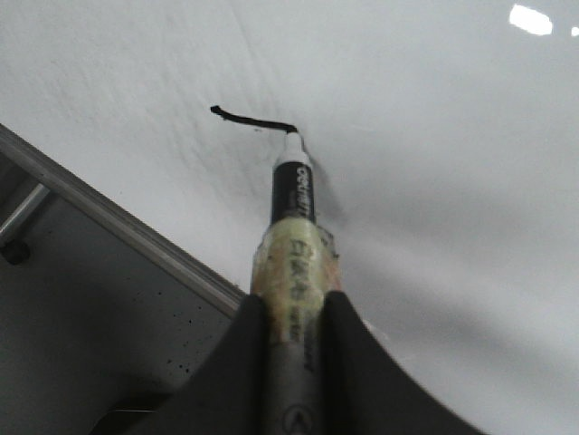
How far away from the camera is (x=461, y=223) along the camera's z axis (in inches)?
6.30

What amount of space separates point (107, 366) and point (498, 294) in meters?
1.11

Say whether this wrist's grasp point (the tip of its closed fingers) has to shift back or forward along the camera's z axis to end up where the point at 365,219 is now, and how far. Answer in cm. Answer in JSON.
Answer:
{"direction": "forward", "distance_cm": 6.3}

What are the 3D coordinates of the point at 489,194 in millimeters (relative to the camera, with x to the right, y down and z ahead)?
(66, -5, 150)

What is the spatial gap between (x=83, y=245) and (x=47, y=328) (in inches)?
8.76

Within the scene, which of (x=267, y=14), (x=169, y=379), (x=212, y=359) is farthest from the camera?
(x=169, y=379)

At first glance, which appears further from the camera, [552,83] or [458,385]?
[458,385]

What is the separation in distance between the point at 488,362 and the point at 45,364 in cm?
118.8

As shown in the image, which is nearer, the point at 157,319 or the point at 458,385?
the point at 458,385

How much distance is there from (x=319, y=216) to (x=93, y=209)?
0.493 feet

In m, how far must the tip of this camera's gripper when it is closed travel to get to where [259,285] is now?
0.01

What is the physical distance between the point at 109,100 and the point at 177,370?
3.131 feet

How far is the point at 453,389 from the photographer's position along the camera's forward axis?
19.5cm

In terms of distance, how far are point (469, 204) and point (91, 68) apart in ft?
0.61

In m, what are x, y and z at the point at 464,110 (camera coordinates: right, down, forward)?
(0.055, -0.031, 0.143)

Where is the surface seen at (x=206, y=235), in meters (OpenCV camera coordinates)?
(-0.045, 0.014, 0.233)

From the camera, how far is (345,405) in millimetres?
72

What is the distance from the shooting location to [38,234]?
4.000ft

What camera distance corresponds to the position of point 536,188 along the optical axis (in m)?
0.14

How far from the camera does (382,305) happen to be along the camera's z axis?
19.5 centimetres

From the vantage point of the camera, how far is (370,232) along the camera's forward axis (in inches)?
7.16

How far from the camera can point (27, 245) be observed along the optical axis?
1.21 metres

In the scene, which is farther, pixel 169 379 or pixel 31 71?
pixel 169 379

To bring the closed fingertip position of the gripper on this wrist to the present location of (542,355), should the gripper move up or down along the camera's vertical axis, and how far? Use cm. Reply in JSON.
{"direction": "down", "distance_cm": 2.3}

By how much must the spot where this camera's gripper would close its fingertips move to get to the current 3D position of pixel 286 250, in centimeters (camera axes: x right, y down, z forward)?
(-0.3, -2.0, 0.7)

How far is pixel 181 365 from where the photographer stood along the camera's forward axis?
105.8 centimetres

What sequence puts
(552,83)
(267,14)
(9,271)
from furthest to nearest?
(9,271) > (267,14) > (552,83)
